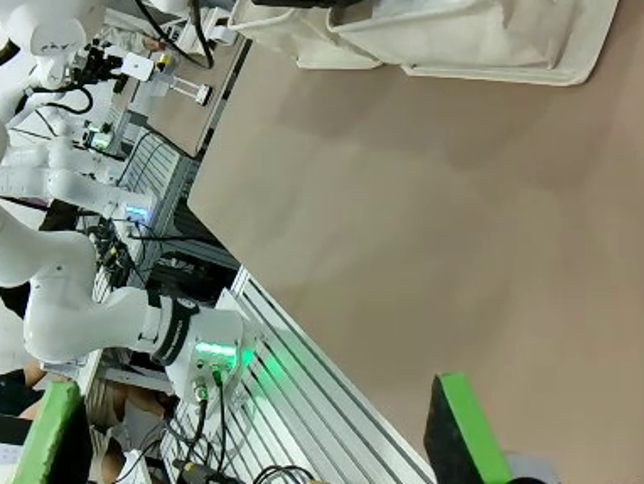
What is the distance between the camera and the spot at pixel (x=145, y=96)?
about 2.667 m
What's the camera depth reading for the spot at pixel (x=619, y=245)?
about 0.390 m
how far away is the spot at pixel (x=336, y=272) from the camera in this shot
about 0.680 m
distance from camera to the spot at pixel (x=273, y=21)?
about 0.731 m
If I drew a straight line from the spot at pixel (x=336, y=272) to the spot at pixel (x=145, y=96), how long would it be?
about 2.255 m
